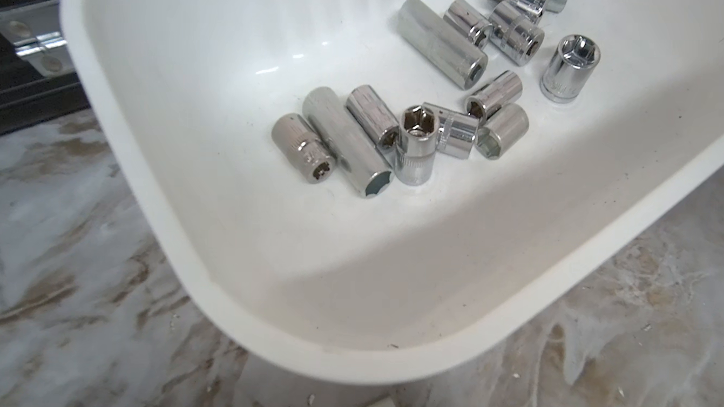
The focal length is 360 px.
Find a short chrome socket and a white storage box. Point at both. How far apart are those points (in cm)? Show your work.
Short chrome socket: pixel (578, 55), depth: about 17.1 cm
White storage box: pixel (218, 17), depth: about 14.5 cm
Gap in the image plane: about 15.6 cm
Depth gap = 17.1 - 14.5 = 2.6 cm
Straight-line distance = sqrt(gap in the image plane^2 + depth gap^2) = sqrt(15.6^2 + 2.6^2) = 15.8 cm
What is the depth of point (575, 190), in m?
0.160
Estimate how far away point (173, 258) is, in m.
0.076
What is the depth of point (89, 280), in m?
0.138
